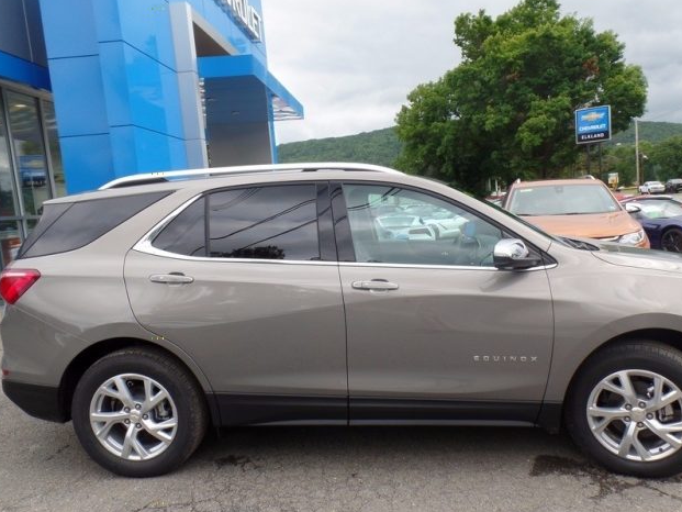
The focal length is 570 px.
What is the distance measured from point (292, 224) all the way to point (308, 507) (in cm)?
156

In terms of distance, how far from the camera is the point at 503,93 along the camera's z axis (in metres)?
30.3

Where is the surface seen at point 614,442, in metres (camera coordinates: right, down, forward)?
(1.49, 1.02, 3.02)

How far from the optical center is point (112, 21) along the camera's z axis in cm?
921

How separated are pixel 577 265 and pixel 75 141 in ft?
28.5

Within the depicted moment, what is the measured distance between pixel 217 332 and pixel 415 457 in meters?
1.42

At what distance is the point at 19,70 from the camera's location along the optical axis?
9.50 metres

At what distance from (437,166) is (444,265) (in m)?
37.7

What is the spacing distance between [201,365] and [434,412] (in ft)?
4.39

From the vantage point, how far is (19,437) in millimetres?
4189

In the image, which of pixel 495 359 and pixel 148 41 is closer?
pixel 495 359

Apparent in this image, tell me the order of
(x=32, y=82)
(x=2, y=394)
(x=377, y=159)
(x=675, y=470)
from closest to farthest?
(x=675, y=470) < (x=2, y=394) < (x=32, y=82) < (x=377, y=159)

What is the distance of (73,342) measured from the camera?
3344 mm

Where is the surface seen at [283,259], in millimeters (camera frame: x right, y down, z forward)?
(-322, 24, 3292)

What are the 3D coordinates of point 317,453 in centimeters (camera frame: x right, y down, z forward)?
(-15, 125, 360)

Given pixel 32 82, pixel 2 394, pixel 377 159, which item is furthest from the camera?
pixel 377 159

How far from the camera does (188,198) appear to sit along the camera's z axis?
352cm

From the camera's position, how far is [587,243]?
361 centimetres

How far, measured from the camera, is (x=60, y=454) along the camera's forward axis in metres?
3.84

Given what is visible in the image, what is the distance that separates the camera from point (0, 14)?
913 centimetres

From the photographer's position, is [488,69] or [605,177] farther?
[605,177]

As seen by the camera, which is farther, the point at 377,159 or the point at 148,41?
the point at 377,159

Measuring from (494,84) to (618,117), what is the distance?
6.48 m
